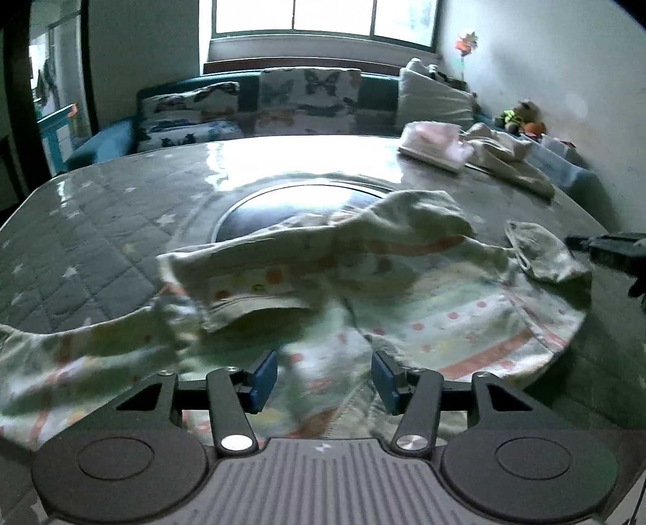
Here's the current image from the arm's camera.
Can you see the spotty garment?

yes

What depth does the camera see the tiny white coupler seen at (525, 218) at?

I can't tell, because I don't see any tiny white coupler.

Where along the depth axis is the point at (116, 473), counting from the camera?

Maybe 1.6 in.

